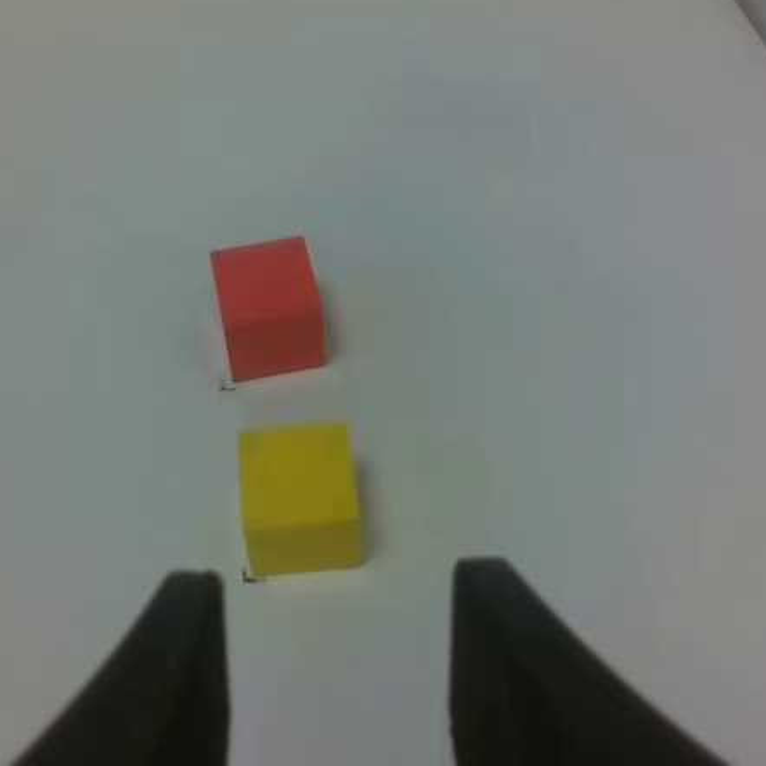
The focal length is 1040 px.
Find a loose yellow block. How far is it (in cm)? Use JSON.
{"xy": [300, 496], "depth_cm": 35.9}
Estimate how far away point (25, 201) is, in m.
0.528
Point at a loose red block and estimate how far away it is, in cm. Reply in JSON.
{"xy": [269, 305], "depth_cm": 41.3}
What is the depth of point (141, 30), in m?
0.614
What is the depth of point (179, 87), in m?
0.576
